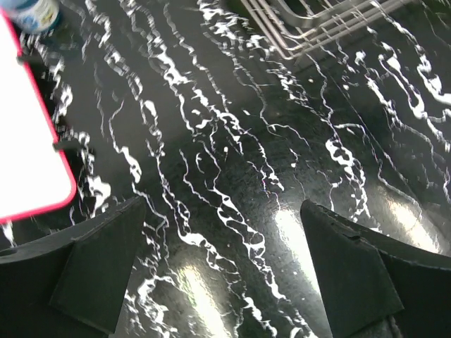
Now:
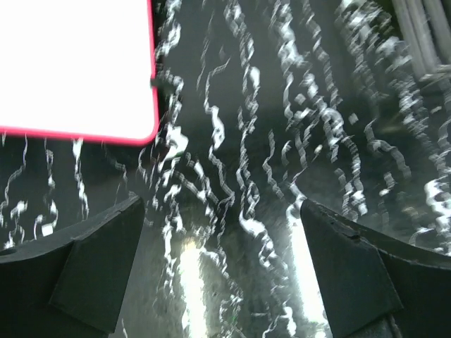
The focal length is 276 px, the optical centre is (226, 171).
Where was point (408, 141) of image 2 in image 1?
[296, 117]
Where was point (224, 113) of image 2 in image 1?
[134, 150]
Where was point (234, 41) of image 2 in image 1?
[122, 84]
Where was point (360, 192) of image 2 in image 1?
[272, 174]
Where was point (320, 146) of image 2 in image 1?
[226, 147]
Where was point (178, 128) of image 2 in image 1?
[97, 177]
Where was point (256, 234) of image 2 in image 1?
[197, 244]
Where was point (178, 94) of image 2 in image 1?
[87, 147]
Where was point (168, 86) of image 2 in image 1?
[77, 143]
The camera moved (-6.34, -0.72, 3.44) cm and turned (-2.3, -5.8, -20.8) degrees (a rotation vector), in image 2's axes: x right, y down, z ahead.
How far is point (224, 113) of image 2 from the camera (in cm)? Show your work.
Same point in image 1: (134, 150)
Lens distortion: small
Corrected for the turn = (134, 150) rotated by (2.3, 5.8, 20.8) degrees = (178, 114)
Parallax in x = 178 - 224 = -46 px
Pixels from centre = 178 - 226 = -48 px
Depth = (focal length * move right - pixels from centre * move ahead) / parallax = (276 * (-6.34) - (-48) * 3.44) / (-46) = (-1749.84 - (-165.12)) / (-46) = -1584.72 / (-46) = 34.5 cm
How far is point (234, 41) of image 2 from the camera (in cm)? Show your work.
Same point in image 1: (122, 84)
Lens distortion: small
Corrected for the turn = (122, 84) rotated by (2.3, 5.8, 20.8) degrees = (190, 48)
Parallax in x = 190 - 234 = -44 px
Pixels from centre = 190 - 226 = -36 px
Depth = (focal length * move right - pixels from centre * move ahead) / parallax = (276 * (-6.34) - (-36) * 3.44) / (-44) = (-1749.84 - (-123.84)) / (-44) = -1626 / (-44) = 37.0 cm
